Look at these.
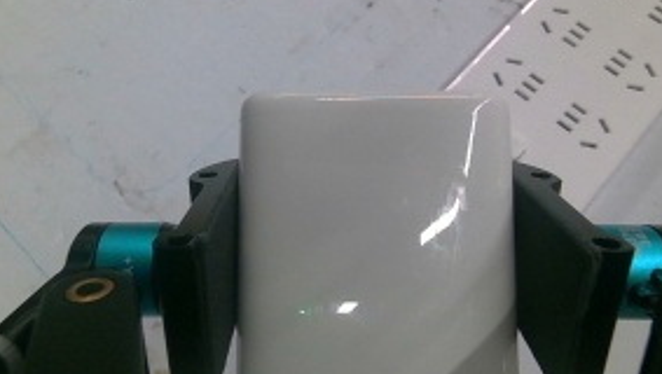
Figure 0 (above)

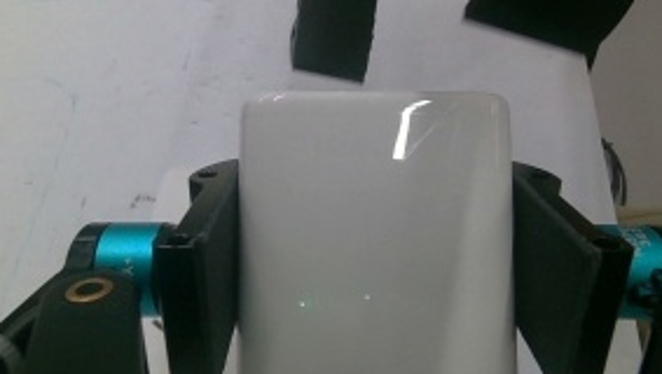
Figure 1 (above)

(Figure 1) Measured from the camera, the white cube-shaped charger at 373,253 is 3 in away.
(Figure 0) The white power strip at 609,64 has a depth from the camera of 10 in.
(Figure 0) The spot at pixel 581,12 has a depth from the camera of 11 in.
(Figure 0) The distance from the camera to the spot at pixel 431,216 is 4 in.
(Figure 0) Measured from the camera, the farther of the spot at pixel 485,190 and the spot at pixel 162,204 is the spot at pixel 162,204.
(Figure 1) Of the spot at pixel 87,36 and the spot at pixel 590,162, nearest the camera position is the spot at pixel 590,162.
